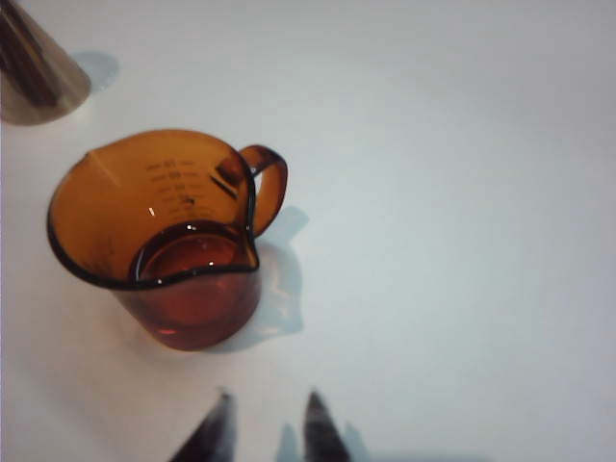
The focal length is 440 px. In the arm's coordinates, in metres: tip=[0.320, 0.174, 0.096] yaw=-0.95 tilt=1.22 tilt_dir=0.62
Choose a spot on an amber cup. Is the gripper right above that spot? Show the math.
Amber cup: pixel (157, 217)
Going straight down, the gripper lands at: (284, 459)
Offset right in the picture ≈ -0.051 m
Offset up in the picture ≈ 0.075 m
Picture right, in the arm's axes = (cos(yaw), sin(yaw)) = (cos(-0.95), sin(-0.95)) = (0.582, -0.813)
Picture up, in the arm's axes = (-sin(yaw), cos(yaw)) = (0.813, 0.582)
Move = offset right · picture right + offset up · picture up = -0.051 · (0.582, -0.813) + 0.075 · (0.813, 0.582) = (0.031, 0.085) m
Goal = tip + move = (0.320, 0.174) + (0.031, 0.085) = (0.351, 0.259) m
Distance to move = √(0.031² + 0.085²) = 0.090 m
Lined up (within 0.02 m)? 0.090 ≥ 0.02, so no
